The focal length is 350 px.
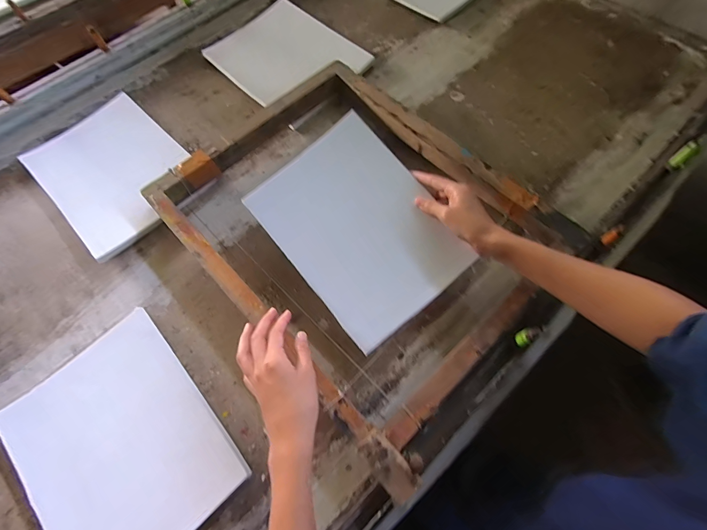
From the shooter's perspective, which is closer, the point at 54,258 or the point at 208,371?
the point at 208,371

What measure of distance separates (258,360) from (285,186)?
23.9cm

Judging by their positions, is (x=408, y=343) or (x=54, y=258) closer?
(x=408, y=343)

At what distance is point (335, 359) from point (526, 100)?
0.568 m

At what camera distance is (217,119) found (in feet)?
2.120

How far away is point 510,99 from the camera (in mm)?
638

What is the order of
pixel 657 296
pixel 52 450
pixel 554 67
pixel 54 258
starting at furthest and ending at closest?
pixel 554 67
pixel 54 258
pixel 52 450
pixel 657 296

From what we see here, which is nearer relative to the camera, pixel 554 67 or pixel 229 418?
pixel 229 418

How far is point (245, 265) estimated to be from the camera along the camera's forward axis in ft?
1.721

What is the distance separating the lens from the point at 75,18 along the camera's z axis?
2.983 ft

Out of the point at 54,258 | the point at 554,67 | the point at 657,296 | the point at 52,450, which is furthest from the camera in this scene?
the point at 554,67

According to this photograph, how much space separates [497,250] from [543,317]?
0.345 feet

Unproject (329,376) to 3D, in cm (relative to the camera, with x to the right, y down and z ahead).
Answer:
(-3.1, 14.5, 45.7)

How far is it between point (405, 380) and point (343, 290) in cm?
14.0

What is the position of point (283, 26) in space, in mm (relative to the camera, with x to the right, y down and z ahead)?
(-139, -475, 705)

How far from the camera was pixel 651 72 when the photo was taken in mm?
644

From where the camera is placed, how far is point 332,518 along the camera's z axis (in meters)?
0.395

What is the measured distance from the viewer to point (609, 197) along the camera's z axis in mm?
547

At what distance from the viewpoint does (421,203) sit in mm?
464

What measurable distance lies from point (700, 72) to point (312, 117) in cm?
70.3

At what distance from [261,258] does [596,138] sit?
582 millimetres

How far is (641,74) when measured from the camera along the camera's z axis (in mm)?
636

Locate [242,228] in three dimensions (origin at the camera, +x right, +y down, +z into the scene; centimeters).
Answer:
(-17.5, -5.7, 55.4)
